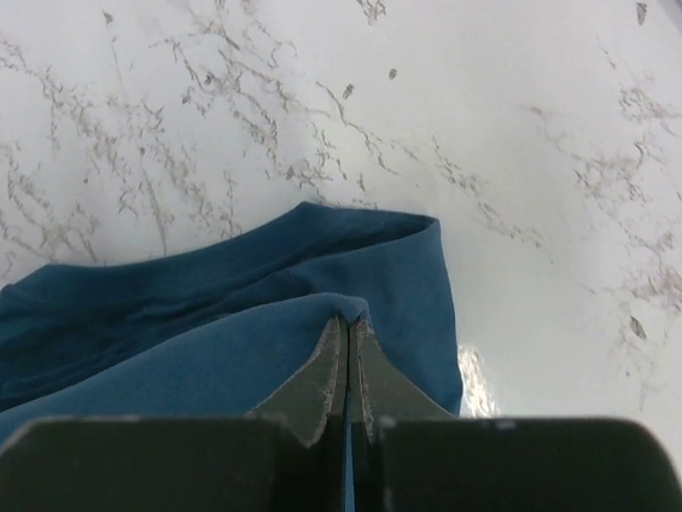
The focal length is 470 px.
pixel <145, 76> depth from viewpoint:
27.7cm.
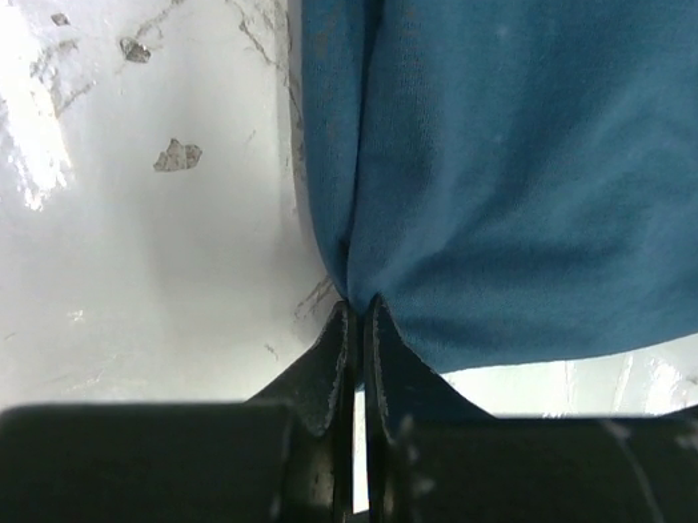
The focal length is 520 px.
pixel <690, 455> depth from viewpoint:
3.2cm.
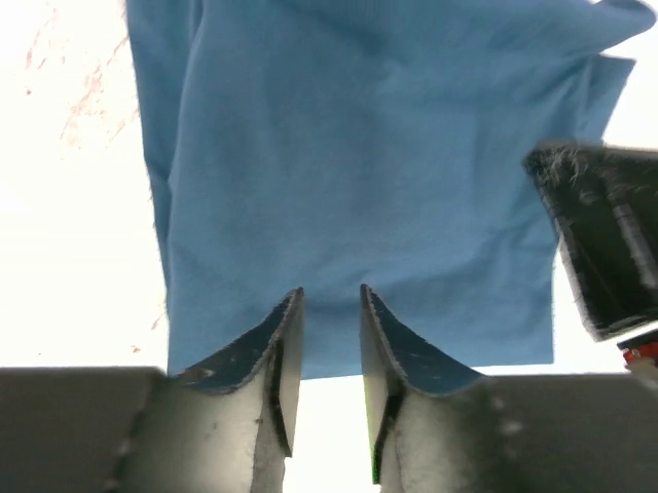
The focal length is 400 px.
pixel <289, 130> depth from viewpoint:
20.3cm.
